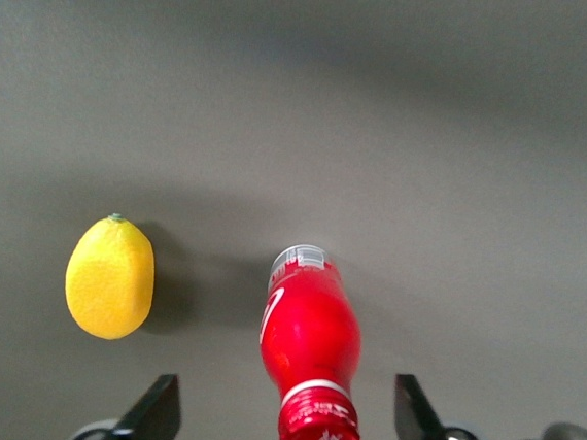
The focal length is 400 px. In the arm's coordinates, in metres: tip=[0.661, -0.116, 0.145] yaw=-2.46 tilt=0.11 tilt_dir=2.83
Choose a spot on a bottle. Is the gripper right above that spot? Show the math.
Bottle: at (310, 330)
Where the gripper would land: (282, 384)
Error right in the picture ≈ 0.012 m
Error up in the picture ≈ 0.015 m
Picture right, in the arm's axes = (cos(yaw), sin(yaw)) = (cos(-2.46), sin(-2.46)) = (-0.777, -0.630)
Picture up, in the arm's axes = (-sin(yaw), cos(yaw)) = (0.630, -0.777)
Move = error right × picture right + error up × picture up = 0.012 × (-0.777, -0.630) + 0.015 × (0.630, -0.777) = (0.000, -0.019) m
Target = tip + move = (0.661, -0.116) + (0.000, -0.019) = (0.661, -0.135) m
Length of the move = √(0.000² + (-0.019)²) = 0.019 m
Lined up (within 0.02 m)? 0.019 < 0.02, so yes
